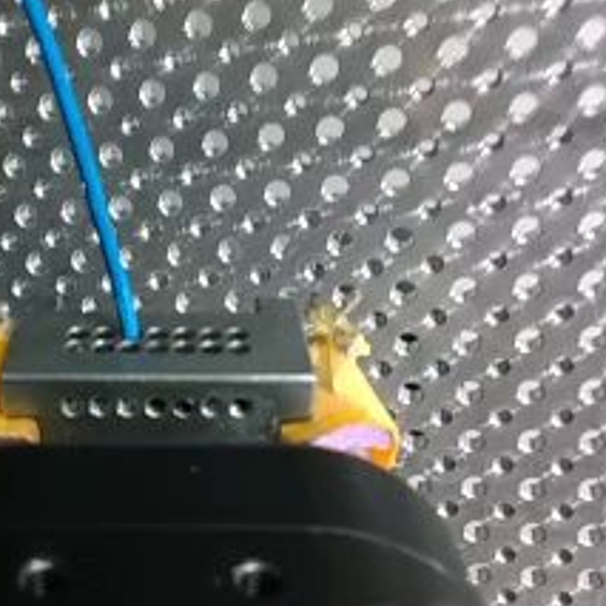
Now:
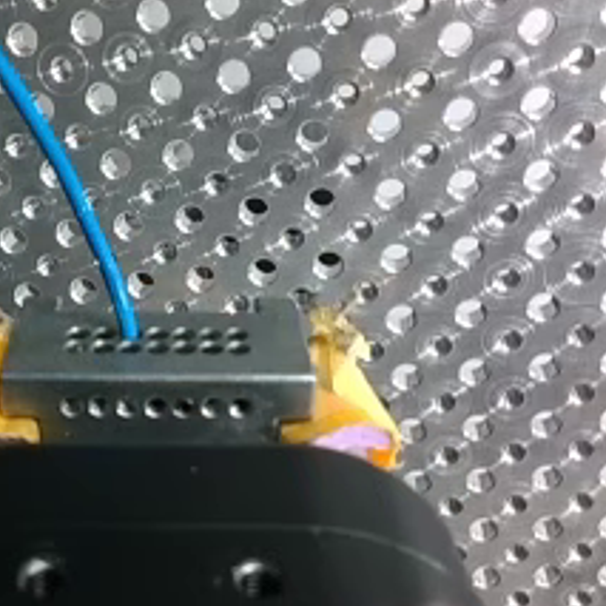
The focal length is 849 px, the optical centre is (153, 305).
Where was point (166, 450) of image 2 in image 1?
on the gripper
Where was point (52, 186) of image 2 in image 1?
hidden
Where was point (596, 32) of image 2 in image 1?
out of view
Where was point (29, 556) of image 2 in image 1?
on the gripper
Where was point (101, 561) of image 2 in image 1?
on the gripper
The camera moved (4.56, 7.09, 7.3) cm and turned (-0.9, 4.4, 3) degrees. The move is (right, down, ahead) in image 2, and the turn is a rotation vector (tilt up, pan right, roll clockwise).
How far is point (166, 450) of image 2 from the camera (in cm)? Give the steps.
Same point in image 1: it moves with the camera, so can't triangulate
Estimated depth ≈ 8.9 cm
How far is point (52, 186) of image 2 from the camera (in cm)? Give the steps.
Same point in image 1: hidden, so can't triangulate
Estimated depth ≈ 27.0 cm
